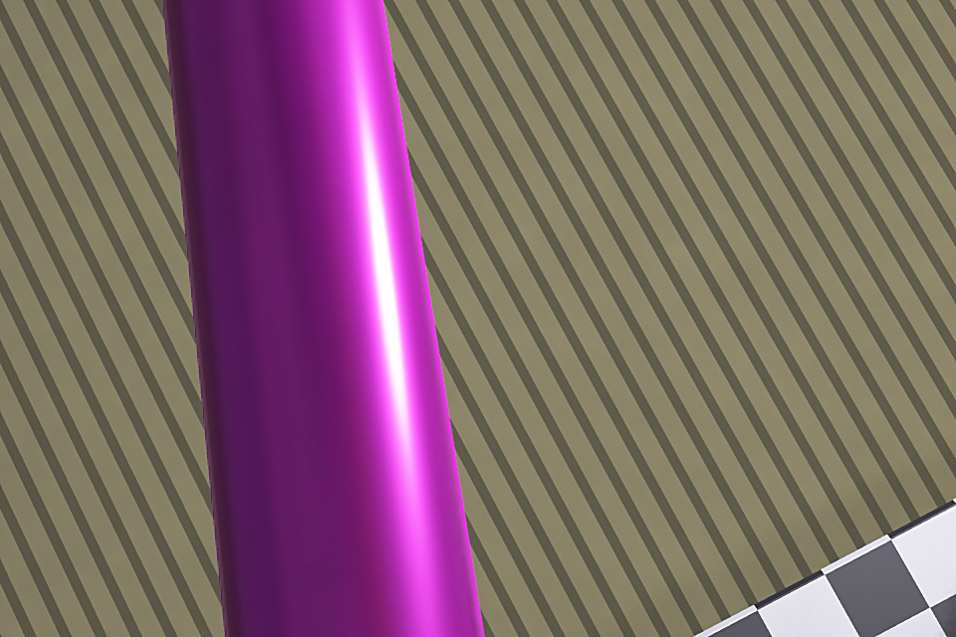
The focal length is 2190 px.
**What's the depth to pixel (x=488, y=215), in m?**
Approx. 1.81 metres

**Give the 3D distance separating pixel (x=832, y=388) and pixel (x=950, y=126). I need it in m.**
Approx. 0.25 metres

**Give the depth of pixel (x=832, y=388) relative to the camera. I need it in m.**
Approx. 1.77 metres

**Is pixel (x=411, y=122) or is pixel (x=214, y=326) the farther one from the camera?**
Pixel (x=411, y=122)

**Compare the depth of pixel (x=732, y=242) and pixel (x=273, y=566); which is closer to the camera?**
Pixel (x=273, y=566)

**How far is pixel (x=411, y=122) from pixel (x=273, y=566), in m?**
Approx. 1.43 metres

